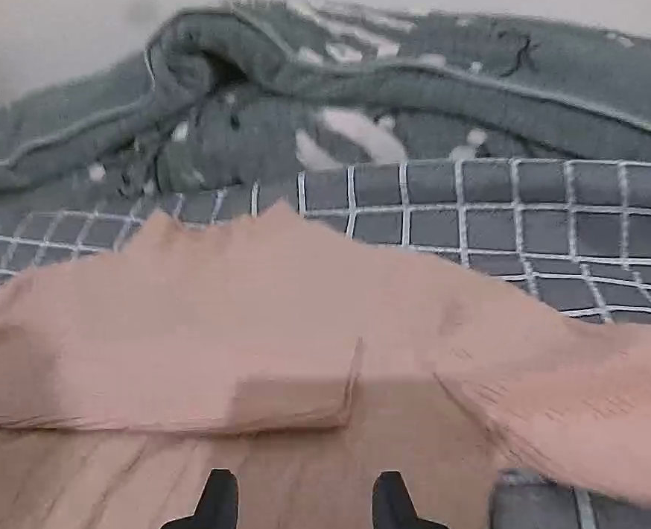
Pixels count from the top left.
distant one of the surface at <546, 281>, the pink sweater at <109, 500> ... the surface at <546, 281>
